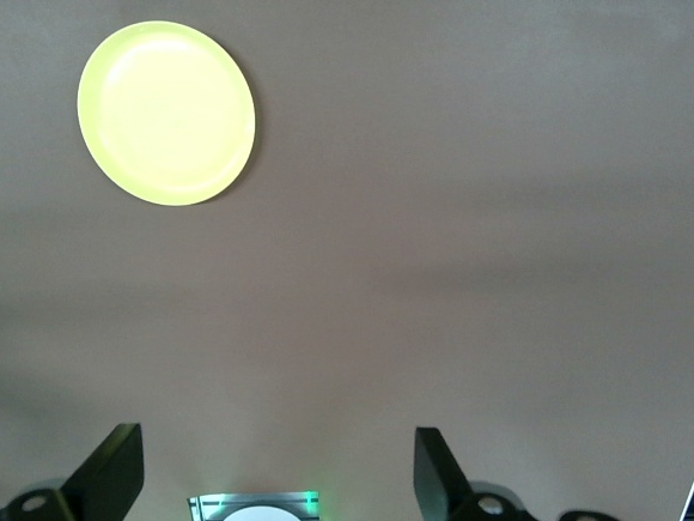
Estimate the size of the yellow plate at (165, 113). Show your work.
Actual size ≈ 18.5 cm
Opposite edges: (105, 174), (226, 53)
Size in pixels = √((226 - 105)² + (174 - 53)²) = 171 px
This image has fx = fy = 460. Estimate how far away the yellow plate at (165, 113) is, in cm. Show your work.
Depth = focal length × actual size / size in pixels = 460 × 18.5 / 171 = 49.8 cm
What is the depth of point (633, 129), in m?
0.513
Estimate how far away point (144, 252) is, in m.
0.555
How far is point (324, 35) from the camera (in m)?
0.474
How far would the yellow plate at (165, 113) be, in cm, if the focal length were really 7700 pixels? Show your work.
Depth = focal length × actual size / size in pixels = 7700 × 18.5 / 171 = 833.0 cm
